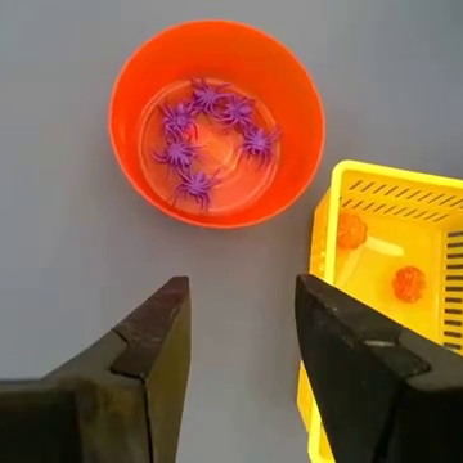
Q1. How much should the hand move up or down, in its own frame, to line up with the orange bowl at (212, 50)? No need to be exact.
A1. In the gripper's frame, the vertical correction needed to align with the orange bowl at (212, 50) is 70 millimeters up.

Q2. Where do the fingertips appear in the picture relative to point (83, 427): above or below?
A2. In the picture, the fingertips are above point (83, 427).

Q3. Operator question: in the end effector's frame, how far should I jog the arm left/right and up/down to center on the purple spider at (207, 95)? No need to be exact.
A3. The in-plane displacement from the gripper axis to the purple spider at (207, 95) amounts to 6 millimeters left and 44 millimeters up.

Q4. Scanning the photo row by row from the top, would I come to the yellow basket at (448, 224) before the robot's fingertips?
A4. Yes.

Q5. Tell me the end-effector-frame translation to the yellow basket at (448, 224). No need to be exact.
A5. It's 148 millimeters right, 33 millimeters down and 156 millimeters forward.

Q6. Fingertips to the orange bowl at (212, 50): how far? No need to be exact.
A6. Something like 189 millimeters.

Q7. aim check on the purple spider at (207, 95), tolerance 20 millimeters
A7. no

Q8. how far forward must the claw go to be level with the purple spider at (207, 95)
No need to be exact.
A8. Around 183 millimeters forward.

